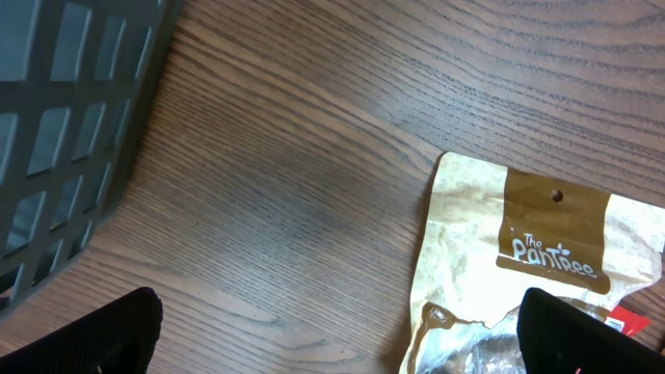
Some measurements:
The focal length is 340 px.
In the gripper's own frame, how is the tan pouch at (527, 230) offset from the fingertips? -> 11.9 centimeters right, 4.1 centimeters down, 10.3 centimeters forward
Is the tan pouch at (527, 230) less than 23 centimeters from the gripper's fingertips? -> yes
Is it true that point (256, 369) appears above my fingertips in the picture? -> no
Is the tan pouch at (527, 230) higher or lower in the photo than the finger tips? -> higher
